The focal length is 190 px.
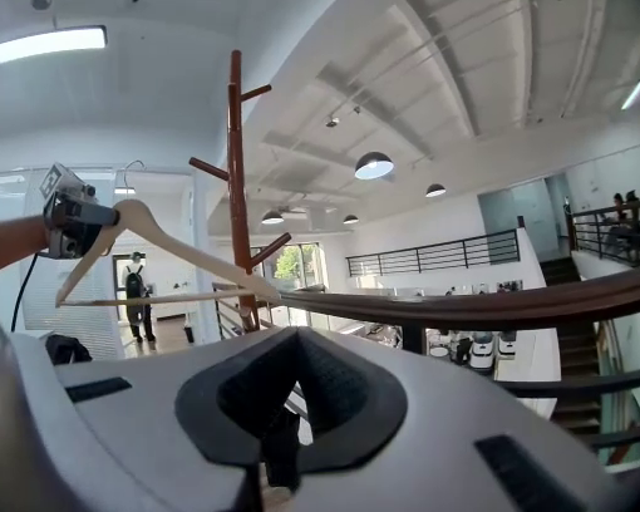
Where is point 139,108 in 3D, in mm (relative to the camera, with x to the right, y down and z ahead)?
(-2325, -1891, 1371)

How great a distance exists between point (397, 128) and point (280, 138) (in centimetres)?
264.7

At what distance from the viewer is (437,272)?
559.0cm

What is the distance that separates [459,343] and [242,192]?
613.0 centimetres

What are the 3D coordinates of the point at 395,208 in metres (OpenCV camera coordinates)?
(2.662, -1.589, 6.290)

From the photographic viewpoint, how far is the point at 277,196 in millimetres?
5809

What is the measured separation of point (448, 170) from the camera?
4.853 meters

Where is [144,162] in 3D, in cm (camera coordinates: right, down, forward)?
(-205.7, -107.0, 151.9)

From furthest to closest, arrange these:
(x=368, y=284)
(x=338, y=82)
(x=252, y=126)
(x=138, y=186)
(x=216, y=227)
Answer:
(x=368, y=284) → (x=216, y=227) → (x=138, y=186) → (x=338, y=82) → (x=252, y=126)

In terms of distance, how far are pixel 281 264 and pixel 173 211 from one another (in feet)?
14.029

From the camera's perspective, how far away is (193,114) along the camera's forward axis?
1.857 metres

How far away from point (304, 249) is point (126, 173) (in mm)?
6546

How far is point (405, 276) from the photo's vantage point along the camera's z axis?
640.2cm

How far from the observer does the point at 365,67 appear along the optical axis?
2.038 m

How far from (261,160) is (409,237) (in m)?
5.185

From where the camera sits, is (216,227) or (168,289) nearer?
(168,289)

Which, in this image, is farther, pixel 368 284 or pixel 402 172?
pixel 368 284

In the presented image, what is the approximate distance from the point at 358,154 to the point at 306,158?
4.699 feet

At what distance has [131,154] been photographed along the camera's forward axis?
1401 mm

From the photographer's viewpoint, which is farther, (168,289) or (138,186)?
(168,289)

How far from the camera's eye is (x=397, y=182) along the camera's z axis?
6058 mm

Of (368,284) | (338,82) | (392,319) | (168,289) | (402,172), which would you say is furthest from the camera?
(368,284)

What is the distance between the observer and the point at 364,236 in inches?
289.90
